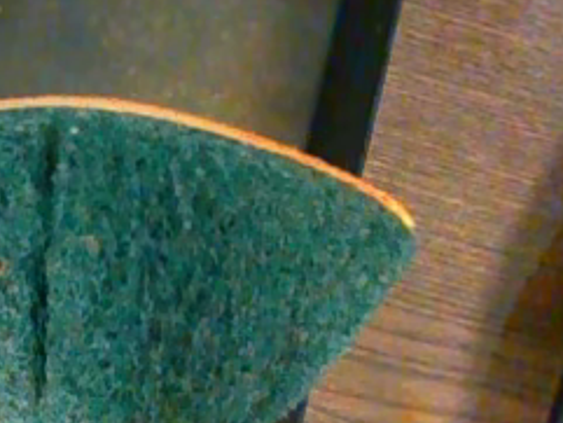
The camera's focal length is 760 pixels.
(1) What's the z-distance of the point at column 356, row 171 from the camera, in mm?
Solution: 187
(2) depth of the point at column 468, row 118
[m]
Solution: 0.228
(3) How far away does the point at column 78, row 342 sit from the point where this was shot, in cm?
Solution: 7.3
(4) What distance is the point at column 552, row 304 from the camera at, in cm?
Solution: 22.4
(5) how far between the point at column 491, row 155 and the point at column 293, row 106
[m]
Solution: 0.056
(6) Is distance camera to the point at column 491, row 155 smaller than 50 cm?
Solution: yes
